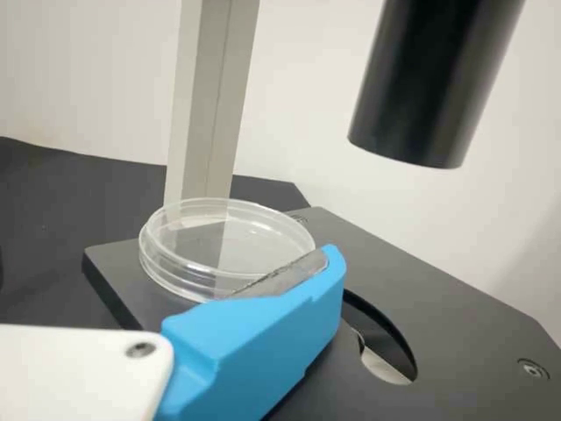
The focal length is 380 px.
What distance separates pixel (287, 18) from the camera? 523 millimetres.
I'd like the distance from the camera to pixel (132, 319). 129 millimetres.
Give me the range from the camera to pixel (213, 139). 233 millimetres.
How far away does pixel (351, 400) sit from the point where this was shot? 111 millimetres.
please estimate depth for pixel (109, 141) 671 millimetres.
